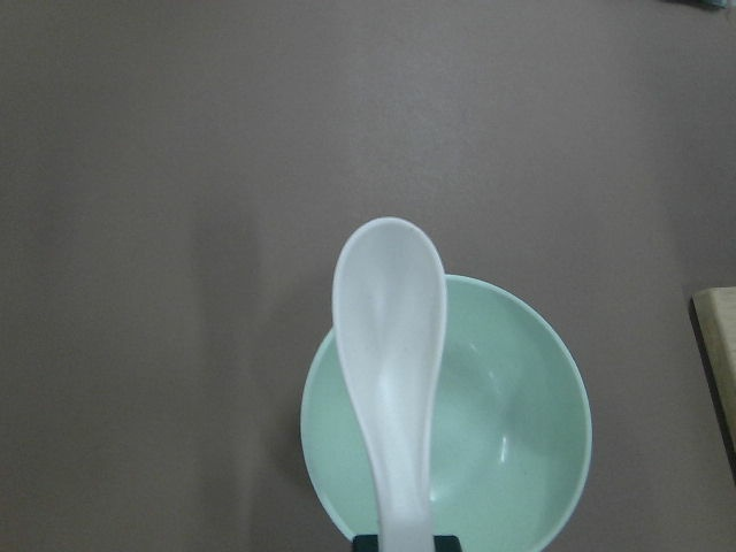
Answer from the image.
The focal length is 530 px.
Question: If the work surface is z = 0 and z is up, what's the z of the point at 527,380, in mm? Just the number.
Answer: 33

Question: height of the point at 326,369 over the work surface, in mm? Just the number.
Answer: 47

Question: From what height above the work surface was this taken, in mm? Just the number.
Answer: 291

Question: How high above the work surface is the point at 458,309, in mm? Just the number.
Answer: 41

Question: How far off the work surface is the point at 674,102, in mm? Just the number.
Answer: 0

